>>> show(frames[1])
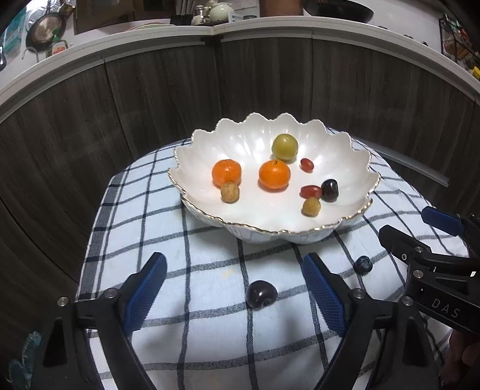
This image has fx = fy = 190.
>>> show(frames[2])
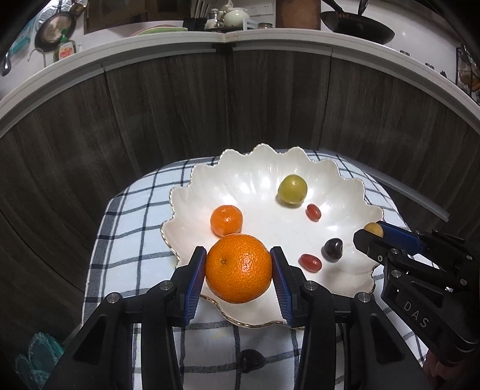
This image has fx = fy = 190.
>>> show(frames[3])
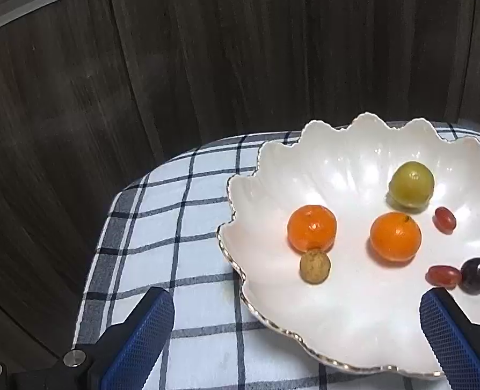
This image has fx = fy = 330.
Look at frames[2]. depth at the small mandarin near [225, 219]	23.7 cm
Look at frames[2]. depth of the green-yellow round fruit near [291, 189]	26.8 cm
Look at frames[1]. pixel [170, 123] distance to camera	58.1 cm
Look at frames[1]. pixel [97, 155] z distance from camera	39.7 cm
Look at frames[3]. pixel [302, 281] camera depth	26.7 cm
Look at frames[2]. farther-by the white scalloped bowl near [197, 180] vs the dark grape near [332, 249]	6.1 cm
